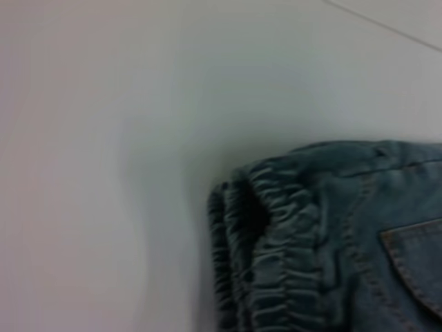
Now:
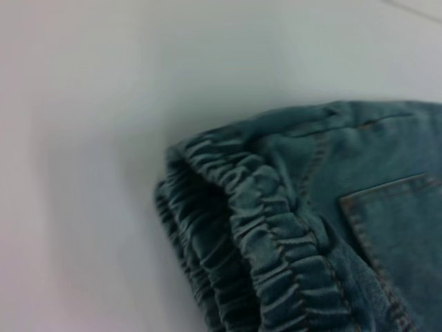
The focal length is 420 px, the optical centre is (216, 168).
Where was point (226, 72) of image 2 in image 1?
[282, 110]
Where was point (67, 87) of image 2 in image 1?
[151, 113]
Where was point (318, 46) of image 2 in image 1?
[364, 91]
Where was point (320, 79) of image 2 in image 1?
[365, 121]
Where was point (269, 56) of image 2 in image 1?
[320, 97]
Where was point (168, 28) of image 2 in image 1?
[235, 68]
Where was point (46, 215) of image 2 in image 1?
[129, 221]
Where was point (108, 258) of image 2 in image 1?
[177, 264]
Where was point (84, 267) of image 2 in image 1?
[157, 270]
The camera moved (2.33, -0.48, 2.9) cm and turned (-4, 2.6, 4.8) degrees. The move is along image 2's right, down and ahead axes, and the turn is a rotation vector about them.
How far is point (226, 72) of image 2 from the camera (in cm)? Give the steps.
Same point in image 1: (282, 110)
Lens distortion: small
Without the rotation = (282, 110) rotated by (4, -2.6, -4.8) degrees = (257, 76)
Parallax in x = 257 - 226 = 31 px
Pixels from centre = 257 - 216 = 41 px
Depth = (focal length × move right - pixels from centre × move ahead) / parallax = (420 × 2.33 - 41 × 2.9) / 31 = (978.6 - 118.9) / 31 = 859.7 / 31 = 27.7 cm
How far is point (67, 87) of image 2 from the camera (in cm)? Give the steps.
Same point in image 1: (151, 113)
Lens distortion: small
Without the rotation = (151, 113) rotated by (4, -2.6, -4.8) degrees = (125, 89)
Parallax in x = 125 - 67 = 58 px
Pixels from centre = 125 - 216 = -91 px
Depth = (focal length × move right - pixels from centre × move ahead) / parallax = (420 × 2.33 - (-91) × 2.9) / 58 = (978.6 - (-263.9)) / 58 = 1242.5 / 58 = 21.4 cm
